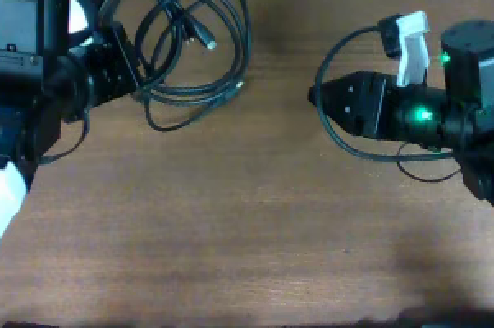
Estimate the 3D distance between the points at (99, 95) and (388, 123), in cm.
27.9
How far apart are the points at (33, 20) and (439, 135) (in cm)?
38.7
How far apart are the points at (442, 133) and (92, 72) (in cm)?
33.0
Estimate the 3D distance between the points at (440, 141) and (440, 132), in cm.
0.9
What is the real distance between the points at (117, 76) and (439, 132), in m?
0.31
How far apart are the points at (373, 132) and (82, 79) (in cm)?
27.8
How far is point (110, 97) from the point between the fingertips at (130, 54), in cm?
10.4
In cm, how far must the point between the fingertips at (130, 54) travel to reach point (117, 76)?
10.5
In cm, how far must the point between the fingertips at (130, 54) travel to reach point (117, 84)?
10.5
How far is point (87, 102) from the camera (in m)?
0.66
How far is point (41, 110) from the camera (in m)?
0.53
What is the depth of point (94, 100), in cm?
67.1
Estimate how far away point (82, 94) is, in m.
0.64
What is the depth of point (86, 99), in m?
0.65
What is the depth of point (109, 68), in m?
0.68
